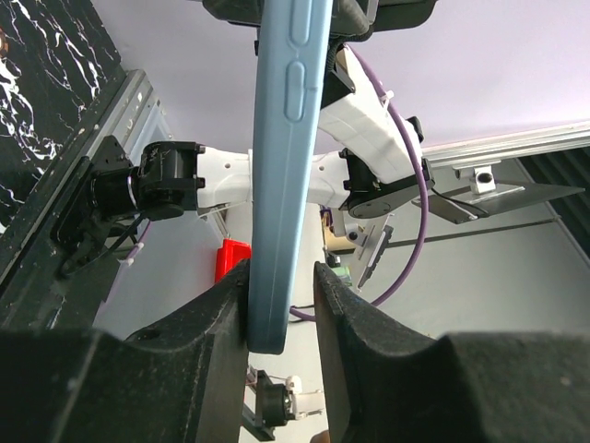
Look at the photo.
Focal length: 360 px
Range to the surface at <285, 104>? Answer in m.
0.073m
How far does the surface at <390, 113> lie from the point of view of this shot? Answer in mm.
364mm
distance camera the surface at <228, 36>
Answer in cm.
59.9cm
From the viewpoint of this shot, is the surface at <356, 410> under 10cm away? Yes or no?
Yes
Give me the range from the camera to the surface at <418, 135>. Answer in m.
0.435m
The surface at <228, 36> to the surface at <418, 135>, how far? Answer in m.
0.369m
